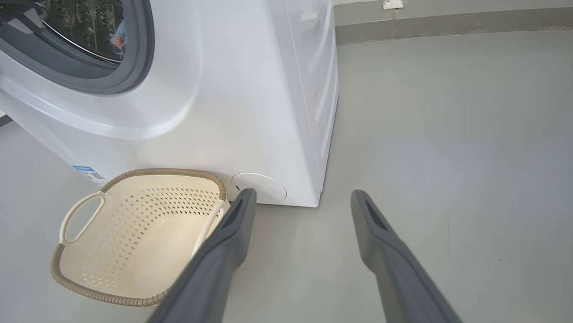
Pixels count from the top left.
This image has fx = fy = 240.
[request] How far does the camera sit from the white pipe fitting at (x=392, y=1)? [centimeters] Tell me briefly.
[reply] The white pipe fitting at (x=392, y=1) has a depth from the camera of 83.1 cm.
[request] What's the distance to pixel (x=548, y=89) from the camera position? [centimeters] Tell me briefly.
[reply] Relative to the camera, pixel (x=548, y=89) sits at a depth of 53.4 cm.
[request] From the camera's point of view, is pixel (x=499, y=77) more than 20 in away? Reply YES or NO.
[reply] YES
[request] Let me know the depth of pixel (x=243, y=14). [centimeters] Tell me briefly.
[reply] From the lens, pixel (x=243, y=14) is about 21.1 cm away.
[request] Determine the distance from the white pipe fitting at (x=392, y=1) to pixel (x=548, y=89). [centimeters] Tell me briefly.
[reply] The distance from the white pipe fitting at (x=392, y=1) to pixel (x=548, y=89) is 56.6 cm.
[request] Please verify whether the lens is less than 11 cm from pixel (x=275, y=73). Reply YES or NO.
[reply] NO
